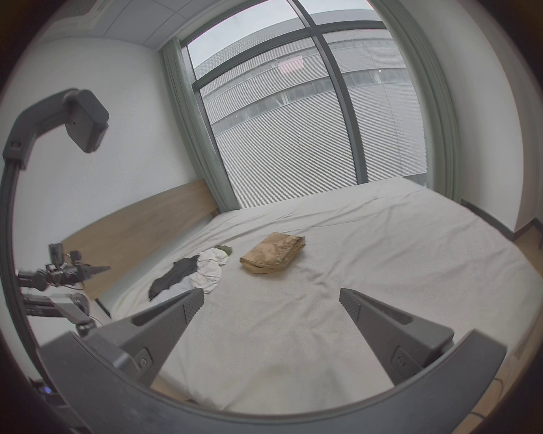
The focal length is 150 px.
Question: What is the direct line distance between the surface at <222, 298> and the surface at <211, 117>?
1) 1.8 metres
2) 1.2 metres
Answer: 1

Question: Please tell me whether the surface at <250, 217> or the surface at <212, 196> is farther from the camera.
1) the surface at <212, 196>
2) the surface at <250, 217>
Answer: 1

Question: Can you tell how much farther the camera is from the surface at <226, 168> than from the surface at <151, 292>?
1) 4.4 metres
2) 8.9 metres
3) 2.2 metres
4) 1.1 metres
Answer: 4

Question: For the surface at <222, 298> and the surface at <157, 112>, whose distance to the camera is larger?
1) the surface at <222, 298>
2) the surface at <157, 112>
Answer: 2

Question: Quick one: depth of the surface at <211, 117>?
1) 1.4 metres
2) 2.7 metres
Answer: 1

